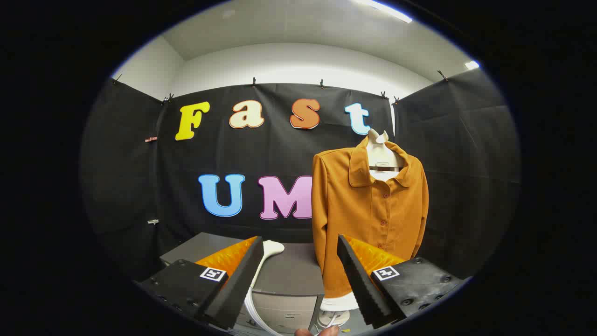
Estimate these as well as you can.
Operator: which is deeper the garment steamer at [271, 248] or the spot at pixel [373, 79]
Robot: The spot at pixel [373, 79], I'd say.
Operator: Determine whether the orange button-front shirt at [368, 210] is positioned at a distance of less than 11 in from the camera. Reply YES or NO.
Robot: NO.
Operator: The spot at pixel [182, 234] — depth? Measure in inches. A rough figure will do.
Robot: It's 31 in away.
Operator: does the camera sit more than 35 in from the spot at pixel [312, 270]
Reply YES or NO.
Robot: NO.
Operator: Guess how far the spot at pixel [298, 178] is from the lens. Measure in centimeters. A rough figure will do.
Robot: The spot at pixel [298, 178] sits about 95 cm away.
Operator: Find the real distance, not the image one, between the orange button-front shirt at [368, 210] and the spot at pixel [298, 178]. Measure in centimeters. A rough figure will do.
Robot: Roughly 58 cm in a straight line.
